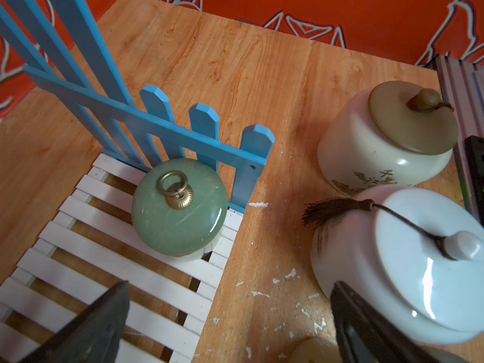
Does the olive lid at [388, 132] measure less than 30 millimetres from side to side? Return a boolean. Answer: false
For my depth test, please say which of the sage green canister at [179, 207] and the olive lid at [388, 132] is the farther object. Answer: the olive lid
